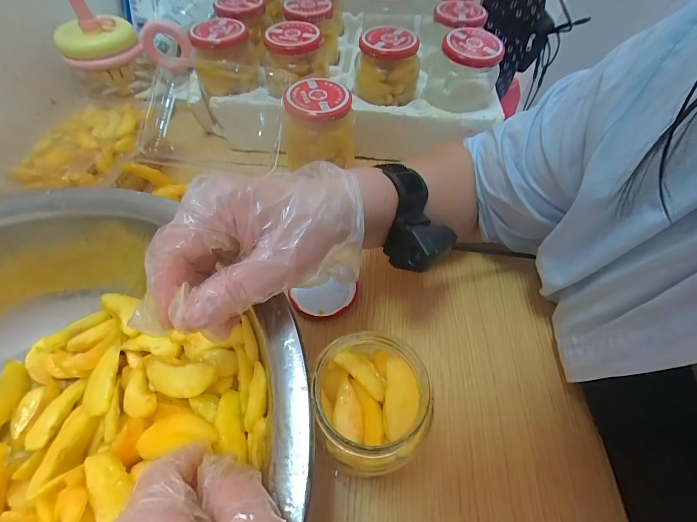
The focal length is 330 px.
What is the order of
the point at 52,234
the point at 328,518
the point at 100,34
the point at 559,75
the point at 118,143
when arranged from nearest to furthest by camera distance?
the point at 328,518 < the point at 52,234 < the point at 118,143 < the point at 100,34 < the point at 559,75

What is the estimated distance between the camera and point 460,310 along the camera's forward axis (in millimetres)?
351

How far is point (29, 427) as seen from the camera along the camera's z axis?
0.264 m

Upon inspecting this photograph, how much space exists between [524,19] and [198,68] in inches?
31.84

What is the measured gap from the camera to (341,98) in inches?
13.78

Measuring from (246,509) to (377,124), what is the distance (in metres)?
0.411

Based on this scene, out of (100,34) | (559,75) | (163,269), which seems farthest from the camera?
(559,75)

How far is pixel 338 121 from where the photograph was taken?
1.132 feet

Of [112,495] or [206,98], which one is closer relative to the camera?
[112,495]

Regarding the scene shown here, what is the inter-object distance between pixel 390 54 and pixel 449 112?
10.0cm

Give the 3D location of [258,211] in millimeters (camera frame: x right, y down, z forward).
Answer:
(-48, -26, 177)

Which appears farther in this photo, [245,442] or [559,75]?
[559,75]

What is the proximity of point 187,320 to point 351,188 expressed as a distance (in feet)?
0.416

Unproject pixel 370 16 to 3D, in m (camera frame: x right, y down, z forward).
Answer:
(0.037, -0.409, 0.555)

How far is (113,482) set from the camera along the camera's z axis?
0.657 ft

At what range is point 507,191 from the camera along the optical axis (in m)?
0.294

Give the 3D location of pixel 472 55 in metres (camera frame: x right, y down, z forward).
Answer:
(0.138, -0.229, 0.368)

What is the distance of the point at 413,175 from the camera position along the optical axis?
0.275m

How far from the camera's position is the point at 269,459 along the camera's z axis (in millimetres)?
172

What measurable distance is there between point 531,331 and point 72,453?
40.3 cm

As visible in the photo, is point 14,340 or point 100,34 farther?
point 100,34

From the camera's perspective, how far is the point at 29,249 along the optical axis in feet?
0.923

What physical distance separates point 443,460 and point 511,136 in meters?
0.270
